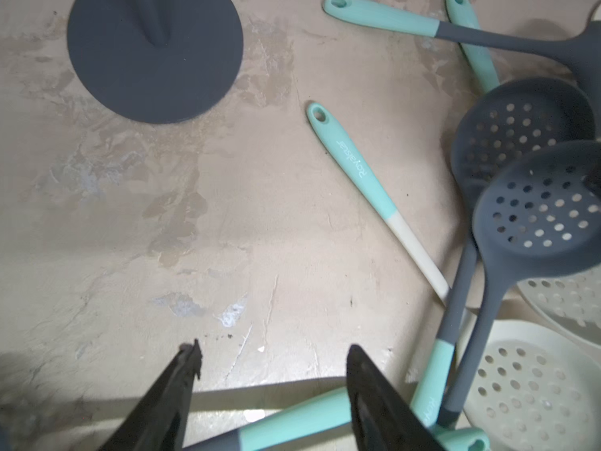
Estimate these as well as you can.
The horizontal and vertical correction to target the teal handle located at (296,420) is 1.7 centimeters right and 12.1 centimeters down.
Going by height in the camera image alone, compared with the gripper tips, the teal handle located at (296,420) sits lower.
